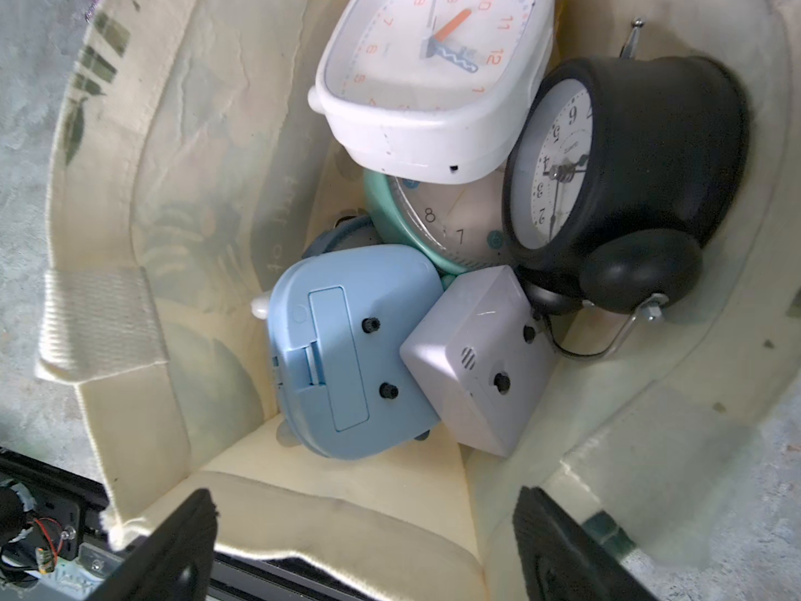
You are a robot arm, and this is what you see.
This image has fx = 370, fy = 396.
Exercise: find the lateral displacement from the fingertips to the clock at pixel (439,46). 3.3 cm to the right.
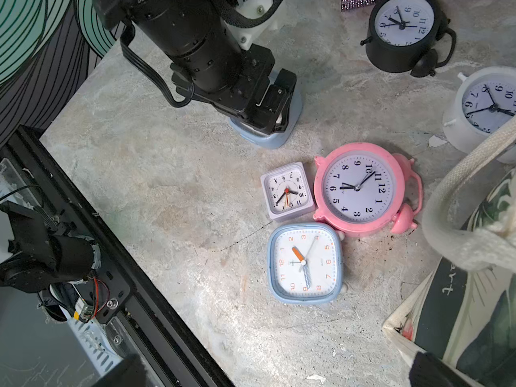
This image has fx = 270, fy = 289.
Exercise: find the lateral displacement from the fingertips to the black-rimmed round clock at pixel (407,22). 17.0 cm to the right.
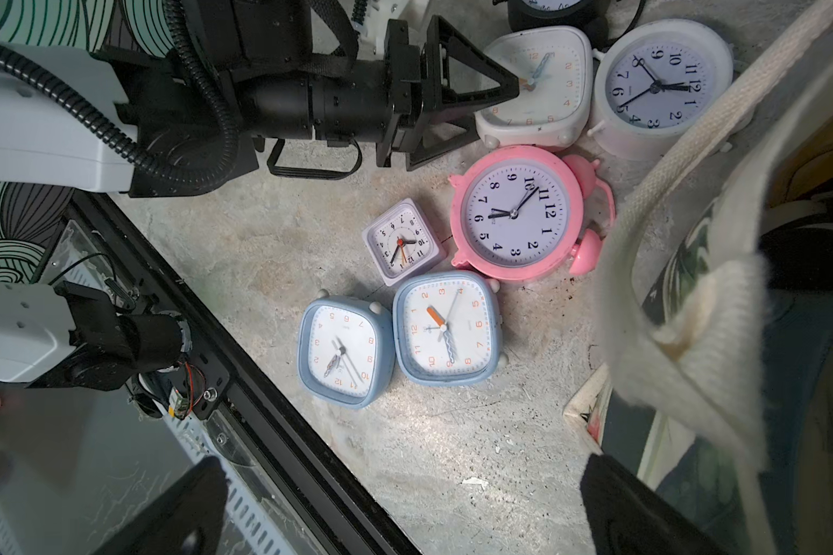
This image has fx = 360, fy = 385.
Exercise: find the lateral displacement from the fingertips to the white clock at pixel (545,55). 12.3 cm to the right.
